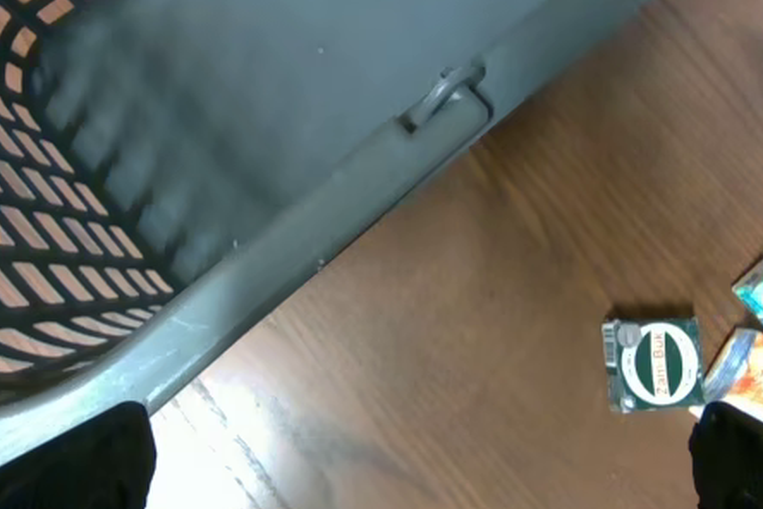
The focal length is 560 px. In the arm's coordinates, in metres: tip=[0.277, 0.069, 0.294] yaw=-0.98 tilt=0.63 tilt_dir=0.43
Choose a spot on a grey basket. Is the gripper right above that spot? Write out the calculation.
Grey basket: at (148, 129)
Spot straight below the gripper: (365, 360)
Error right in the picture: about -0.157 m
Error up in the picture: about 0.158 m
Picture right, in the arm's axes = (cos(yaw), sin(yaw)) = (cos(-0.98), sin(-0.98)) = (0.557, -0.830)
Picture up, in the arm's axes = (-sin(yaw), cos(yaw)) = (0.830, 0.557)
Move = error right * picture right + error up * picture up = -0.157 * (0.557, -0.830) + 0.158 * (0.830, 0.557) = (0.044, 0.218) m
Goal = tip + move = (0.277, 0.069) + (0.044, 0.218) = (0.321, 0.287) m
Length of the move = sqrt(0.044^2 + 0.218^2) = 0.222 m
Lined up (within 0.02 m)? 0.222 >= 0.02, so no
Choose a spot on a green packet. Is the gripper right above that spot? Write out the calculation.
Green packet: at (652, 348)
Spot straight below the gripper: (365, 360)
Error right in the picture: about 0.196 m
Error up in the picture: about 0.011 m
Picture right, in the arm's axes = (cos(yaw), sin(yaw)) = (cos(-0.98), sin(-0.98)) = (0.557, -0.830)
Picture up, in the arm's axes = (-sin(yaw), cos(yaw)) = (0.830, 0.557)
Move = error right * picture right + error up * picture up = 0.196 * (0.557, -0.830) + 0.011 * (0.830, 0.557) = (0.118, -0.157) m
Goal = tip + move = (0.277, 0.069) + (0.118, -0.157) = (0.395, -0.088) m
Length of the move = sqrt(0.118^2 + (-0.157)^2) = 0.196 m
Lined up (within 0.02 m)? 0.196 >= 0.02, so no
